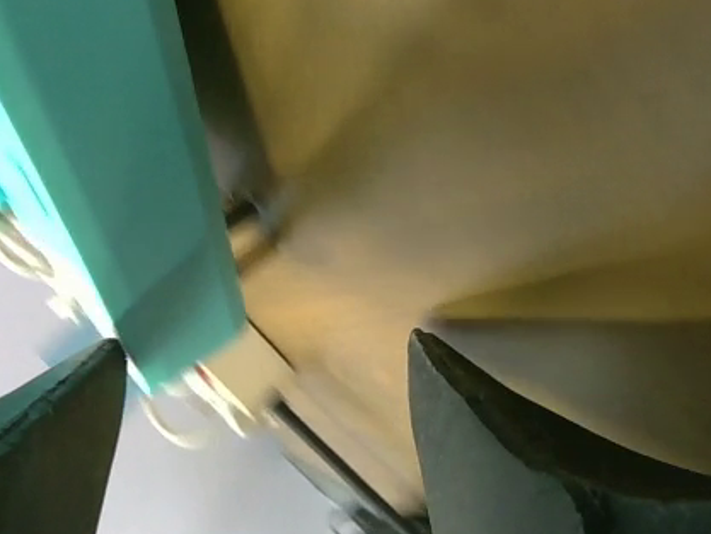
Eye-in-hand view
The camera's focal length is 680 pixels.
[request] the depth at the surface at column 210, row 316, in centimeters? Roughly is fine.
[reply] Approximately 16 centimeters.
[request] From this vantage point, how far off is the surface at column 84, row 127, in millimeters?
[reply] Its depth is about 101 millimeters.
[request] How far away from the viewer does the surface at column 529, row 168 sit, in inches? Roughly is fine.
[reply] Its depth is about 3 inches.
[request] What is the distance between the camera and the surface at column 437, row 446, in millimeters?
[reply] That's 119 millimeters.
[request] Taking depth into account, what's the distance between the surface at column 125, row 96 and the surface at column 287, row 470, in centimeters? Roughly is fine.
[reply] Close to 77 centimeters.
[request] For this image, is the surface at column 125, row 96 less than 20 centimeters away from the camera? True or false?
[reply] true
